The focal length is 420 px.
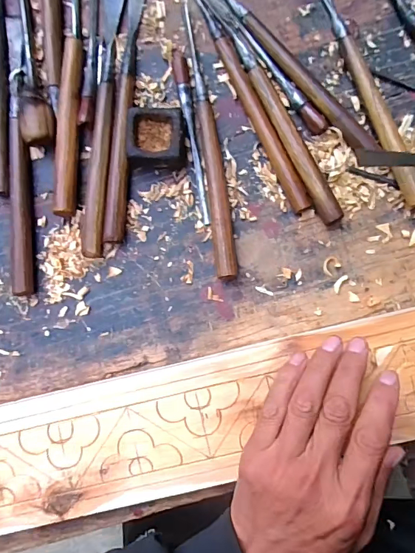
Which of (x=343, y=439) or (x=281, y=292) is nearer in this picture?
(x=343, y=439)

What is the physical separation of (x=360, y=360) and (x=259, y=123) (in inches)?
8.53

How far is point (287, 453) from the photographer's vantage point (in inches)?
10.67

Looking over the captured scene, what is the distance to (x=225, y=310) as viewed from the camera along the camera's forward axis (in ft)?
1.19

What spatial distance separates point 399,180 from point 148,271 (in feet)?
0.76

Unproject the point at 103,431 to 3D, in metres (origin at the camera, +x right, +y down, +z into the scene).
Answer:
(-0.082, 0.124, 0.331)

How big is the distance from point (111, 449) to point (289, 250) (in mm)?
221

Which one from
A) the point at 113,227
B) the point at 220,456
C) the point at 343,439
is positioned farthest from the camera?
the point at 113,227

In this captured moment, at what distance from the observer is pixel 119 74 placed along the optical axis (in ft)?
1.23

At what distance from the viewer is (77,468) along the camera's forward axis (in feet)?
1.08

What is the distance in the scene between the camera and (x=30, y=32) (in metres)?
0.38

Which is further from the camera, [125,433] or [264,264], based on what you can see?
[264,264]

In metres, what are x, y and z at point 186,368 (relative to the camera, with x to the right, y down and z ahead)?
(-0.017, 0.074, 0.335)

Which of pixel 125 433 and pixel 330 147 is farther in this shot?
pixel 330 147

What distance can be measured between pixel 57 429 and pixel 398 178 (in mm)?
352

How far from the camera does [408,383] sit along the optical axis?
32.4cm

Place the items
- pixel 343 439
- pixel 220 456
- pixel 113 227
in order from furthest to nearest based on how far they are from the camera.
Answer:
pixel 113 227, pixel 220 456, pixel 343 439

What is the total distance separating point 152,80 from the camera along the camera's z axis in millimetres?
384

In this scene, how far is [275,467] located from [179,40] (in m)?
0.37

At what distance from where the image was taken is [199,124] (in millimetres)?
374

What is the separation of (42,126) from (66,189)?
0.188ft

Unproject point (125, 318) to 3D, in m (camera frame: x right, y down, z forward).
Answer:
(-0.072, 0.037, 0.367)

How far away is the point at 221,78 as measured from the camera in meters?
0.38
